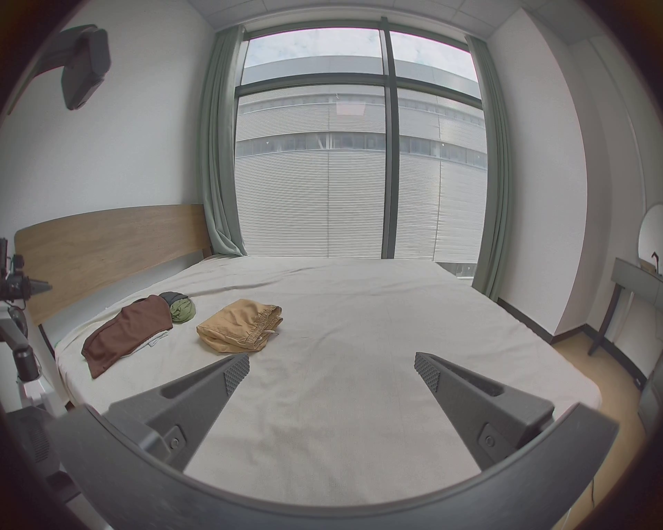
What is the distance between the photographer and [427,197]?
133.3 centimetres

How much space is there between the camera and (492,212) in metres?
1.174

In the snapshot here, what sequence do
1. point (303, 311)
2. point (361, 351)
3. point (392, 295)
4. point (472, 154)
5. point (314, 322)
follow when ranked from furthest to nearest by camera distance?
1. point (472, 154)
2. point (392, 295)
3. point (303, 311)
4. point (314, 322)
5. point (361, 351)

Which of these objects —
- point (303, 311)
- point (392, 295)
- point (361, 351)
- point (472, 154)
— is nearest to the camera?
point (361, 351)

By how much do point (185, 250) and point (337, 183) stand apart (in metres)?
1.348

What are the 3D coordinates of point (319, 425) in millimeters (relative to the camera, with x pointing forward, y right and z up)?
(265, -20, -300)

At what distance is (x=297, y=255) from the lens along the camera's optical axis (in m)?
1.561

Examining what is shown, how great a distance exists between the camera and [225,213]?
1.360m

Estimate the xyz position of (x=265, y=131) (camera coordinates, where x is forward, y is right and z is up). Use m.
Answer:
(1.299, -0.575, 1.178)

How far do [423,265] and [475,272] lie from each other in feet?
2.166

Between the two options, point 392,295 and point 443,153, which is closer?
point 392,295

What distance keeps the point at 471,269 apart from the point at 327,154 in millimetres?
1678

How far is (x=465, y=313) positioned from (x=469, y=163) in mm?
1417

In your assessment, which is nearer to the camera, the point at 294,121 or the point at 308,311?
the point at 308,311

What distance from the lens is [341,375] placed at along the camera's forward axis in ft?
1.265

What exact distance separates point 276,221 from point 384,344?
4.358 ft

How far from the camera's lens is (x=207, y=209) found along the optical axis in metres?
1.292

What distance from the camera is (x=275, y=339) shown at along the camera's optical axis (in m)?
0.512

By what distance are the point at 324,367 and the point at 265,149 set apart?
5.443 feet

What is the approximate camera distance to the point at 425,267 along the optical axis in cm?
120.3

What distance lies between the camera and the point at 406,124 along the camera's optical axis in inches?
46.74

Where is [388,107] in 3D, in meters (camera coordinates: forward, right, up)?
(1.135, 0.483, 1.310)

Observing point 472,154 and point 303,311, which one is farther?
point 472,154
